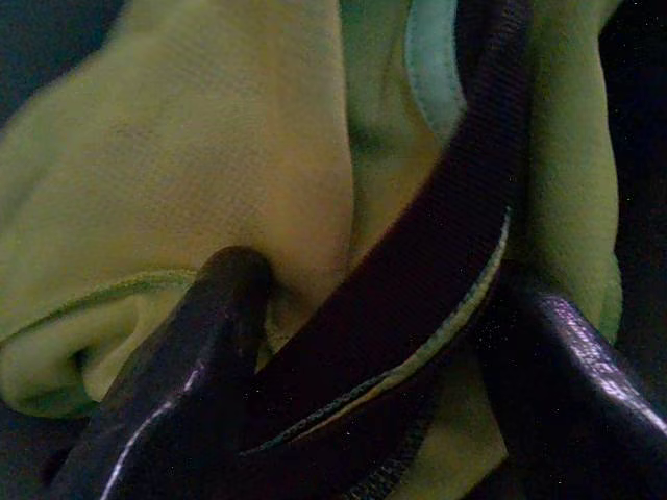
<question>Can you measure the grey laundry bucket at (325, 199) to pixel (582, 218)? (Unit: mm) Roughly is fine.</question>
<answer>No grey laundry bucket in view, so I can't say.</answer>
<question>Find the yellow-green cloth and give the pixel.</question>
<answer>(189, 156)</answer>
